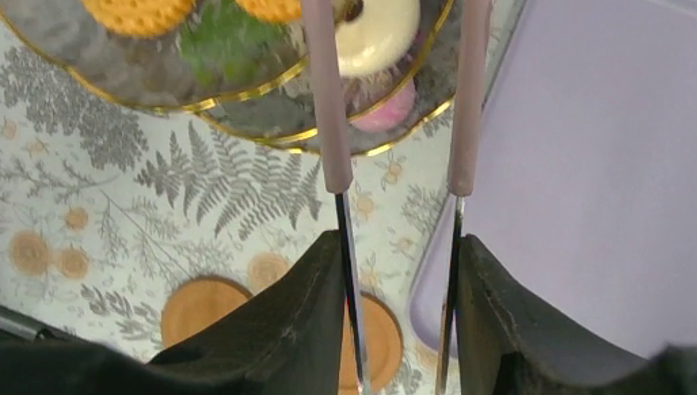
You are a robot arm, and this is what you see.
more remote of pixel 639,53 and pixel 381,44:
pixel 639,53
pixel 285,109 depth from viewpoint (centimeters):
31.9
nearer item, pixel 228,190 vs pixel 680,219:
pixel 680,219
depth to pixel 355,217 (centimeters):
46.0
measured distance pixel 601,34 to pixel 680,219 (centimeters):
14.5
